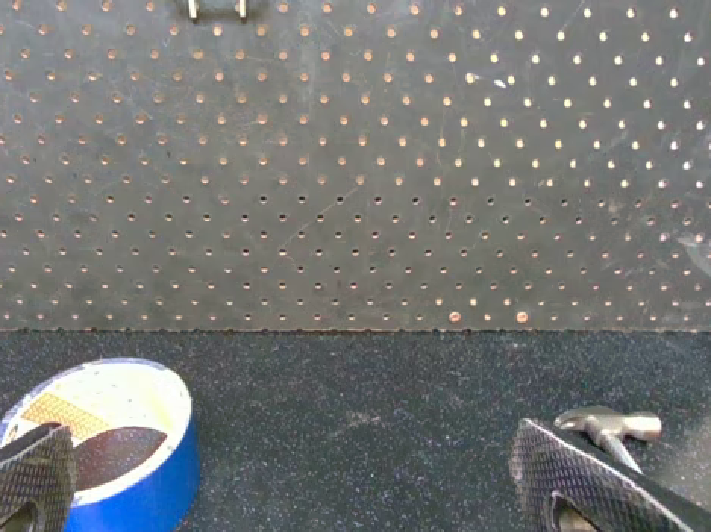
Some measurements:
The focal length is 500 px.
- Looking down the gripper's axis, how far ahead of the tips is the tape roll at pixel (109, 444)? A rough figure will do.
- It's 13 centimeters.
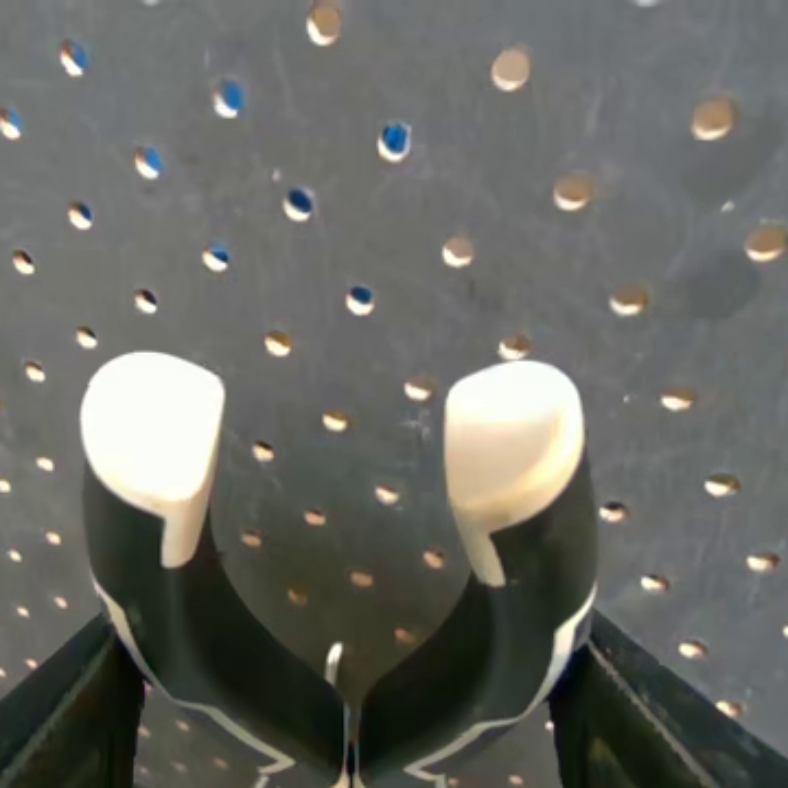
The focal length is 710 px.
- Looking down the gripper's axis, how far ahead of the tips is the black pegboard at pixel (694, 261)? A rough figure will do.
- It's 3 centimeters.
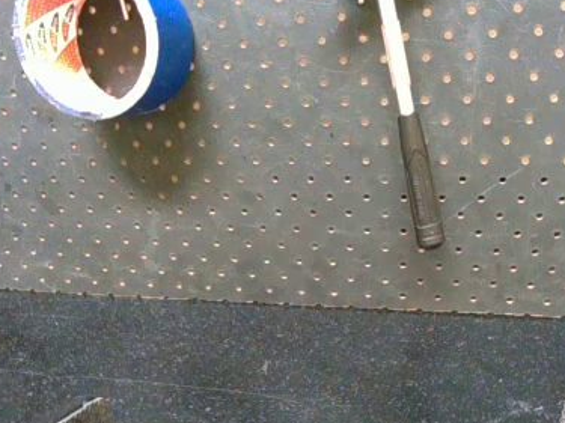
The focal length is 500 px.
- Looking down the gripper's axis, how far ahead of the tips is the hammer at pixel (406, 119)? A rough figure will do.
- It's 25 centimeters.
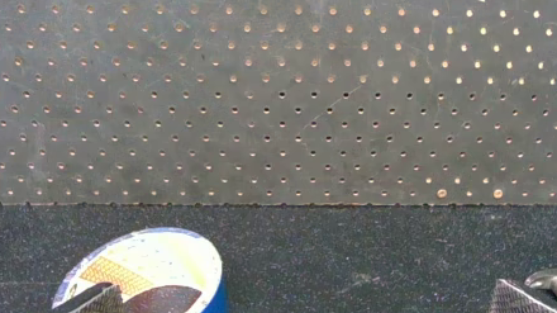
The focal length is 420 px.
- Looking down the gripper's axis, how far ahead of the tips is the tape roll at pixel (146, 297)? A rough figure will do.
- It's 13 centimeters.
